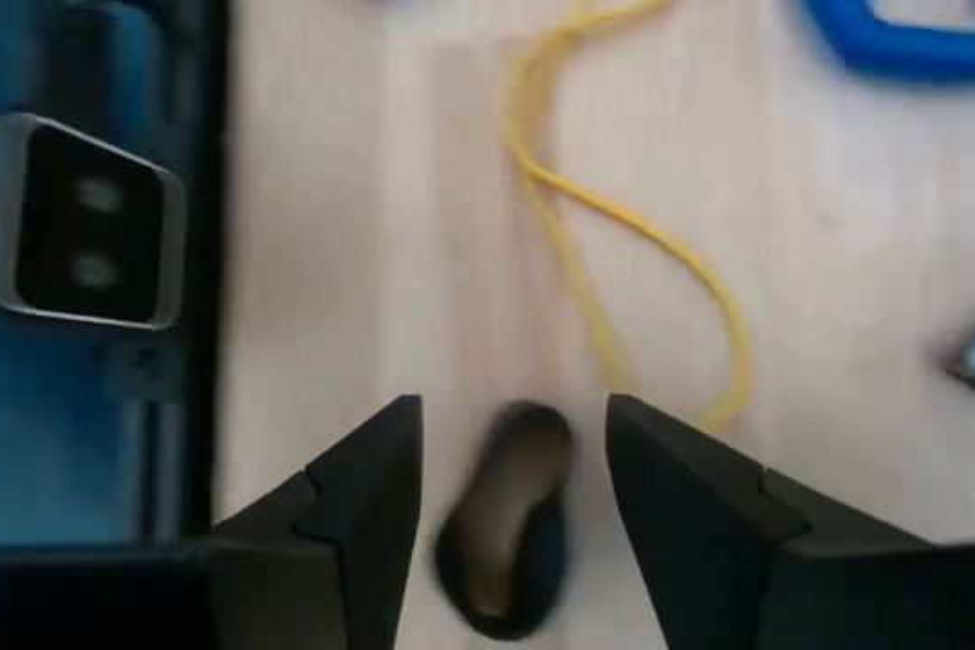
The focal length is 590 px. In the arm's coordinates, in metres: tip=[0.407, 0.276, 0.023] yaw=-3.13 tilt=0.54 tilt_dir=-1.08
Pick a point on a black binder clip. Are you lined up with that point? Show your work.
Black binder clip: pixel (502, 524)
Where the gripper would land: (545, 416)
Error right in the picture ≈ -0.009 m
Error up in the picture ≈ -0.023 m
Picture right, in the arm's axes = (cos(yaw), sin(yaw)) = (cos(-3.13), sin(-3.13)) = (-1.000, -0.012)
Picture up, in the arm's axes = (-sin(yaw), cos(yaw)) = (0.012, -1.000)
Move = error right · picture right + error up · picture up = -0.009 · (-1.000, -0.012) + (-0.023) · (0.012, -1.000) = (0.009, 0.023) m
Target = tip + move = (0.407, 0.276) + (0.009, 0.023) = (0.416, 0.299) m
Length of the move = √(0.009² + 0.023²) = 0.025 m
Lined up (within 0.02 m)? 0.025 ≥ 0.02, so no
